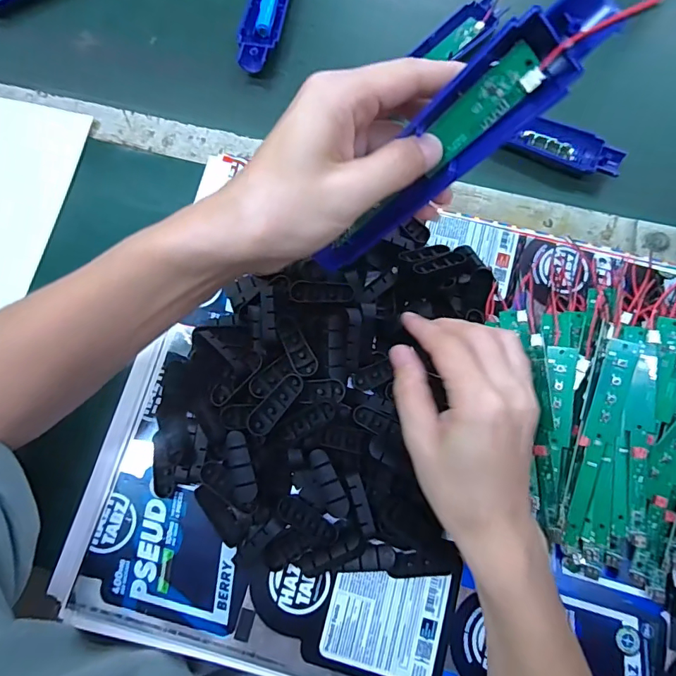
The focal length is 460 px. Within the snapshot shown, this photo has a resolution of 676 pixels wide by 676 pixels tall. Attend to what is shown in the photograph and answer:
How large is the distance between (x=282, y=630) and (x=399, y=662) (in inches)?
3.29

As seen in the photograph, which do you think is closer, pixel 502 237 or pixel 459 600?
pixel 459 600

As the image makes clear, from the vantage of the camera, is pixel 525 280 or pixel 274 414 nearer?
pixel 274 414

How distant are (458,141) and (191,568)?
32.6 centimetres

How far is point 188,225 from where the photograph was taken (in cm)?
21.6

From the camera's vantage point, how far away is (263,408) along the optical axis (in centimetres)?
30.9

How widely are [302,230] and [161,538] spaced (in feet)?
0.829

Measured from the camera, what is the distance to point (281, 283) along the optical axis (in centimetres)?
35.4

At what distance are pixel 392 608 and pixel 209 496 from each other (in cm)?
15.2

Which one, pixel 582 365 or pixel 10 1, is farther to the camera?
pixel 10 1

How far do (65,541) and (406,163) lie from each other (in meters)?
0.350

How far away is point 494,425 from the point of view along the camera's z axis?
24.9 cm

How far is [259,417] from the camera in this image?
31.0 centimetres

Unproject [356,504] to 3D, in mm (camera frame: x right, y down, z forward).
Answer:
(12, 115, 316)

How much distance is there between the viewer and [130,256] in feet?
0.730

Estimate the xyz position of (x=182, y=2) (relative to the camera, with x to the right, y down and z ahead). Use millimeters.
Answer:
(-160, -343, 464)

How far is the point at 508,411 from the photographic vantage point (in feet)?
0.828

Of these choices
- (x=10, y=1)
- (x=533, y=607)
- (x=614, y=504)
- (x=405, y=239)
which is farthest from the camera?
(x=10, y=1)

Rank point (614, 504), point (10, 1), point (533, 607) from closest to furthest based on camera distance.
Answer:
point (533, 607)
point (614, 504)
point (10, 1)

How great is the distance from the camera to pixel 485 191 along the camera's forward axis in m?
0.422

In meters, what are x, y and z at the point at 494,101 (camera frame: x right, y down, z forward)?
(0.074, -0.113, 0.221)

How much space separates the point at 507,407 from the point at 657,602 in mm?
211

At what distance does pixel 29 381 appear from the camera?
232mm
